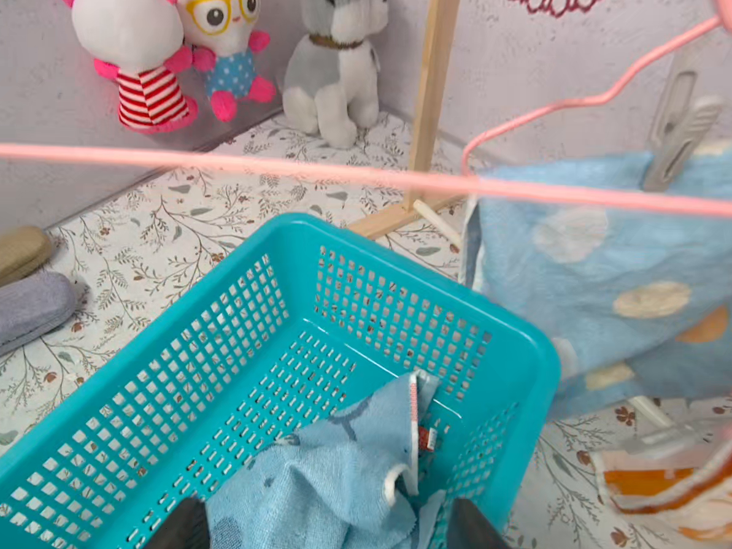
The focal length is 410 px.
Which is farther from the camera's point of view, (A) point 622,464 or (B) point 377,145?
(B) point 377,145

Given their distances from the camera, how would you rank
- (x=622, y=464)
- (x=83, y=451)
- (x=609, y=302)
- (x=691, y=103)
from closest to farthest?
(x=691, y=103) → (x=83, y=451) → (x=609, y=302) → (x=622, y=464)

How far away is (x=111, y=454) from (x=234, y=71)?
53.6cm

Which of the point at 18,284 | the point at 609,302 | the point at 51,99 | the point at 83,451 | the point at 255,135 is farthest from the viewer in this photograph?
the point at 255,135

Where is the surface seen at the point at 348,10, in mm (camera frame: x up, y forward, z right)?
(319, 547, -26)

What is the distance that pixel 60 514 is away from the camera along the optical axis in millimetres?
258

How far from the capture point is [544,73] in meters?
0.58

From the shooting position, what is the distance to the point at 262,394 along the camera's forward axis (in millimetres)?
378

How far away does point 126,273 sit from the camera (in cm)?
46.8

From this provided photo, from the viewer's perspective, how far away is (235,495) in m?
0.28

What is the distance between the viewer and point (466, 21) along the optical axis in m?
0.61

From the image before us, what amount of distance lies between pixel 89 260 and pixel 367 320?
0.36m

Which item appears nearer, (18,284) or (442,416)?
(442,416)

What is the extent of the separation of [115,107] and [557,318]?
0.64 metres

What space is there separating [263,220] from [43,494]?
14.43 inches

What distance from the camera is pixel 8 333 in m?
0.38

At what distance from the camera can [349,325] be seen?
16.06 inches

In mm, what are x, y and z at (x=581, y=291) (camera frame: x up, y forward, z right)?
(-12, 311, 152)

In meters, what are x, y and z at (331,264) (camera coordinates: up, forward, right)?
(0.009, 0.385, -0.034)

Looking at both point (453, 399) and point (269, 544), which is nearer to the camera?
point (269, 544)

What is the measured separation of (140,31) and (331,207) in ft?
0.99

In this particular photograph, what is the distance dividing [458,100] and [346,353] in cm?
45.0

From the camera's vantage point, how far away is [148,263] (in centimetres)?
48.1
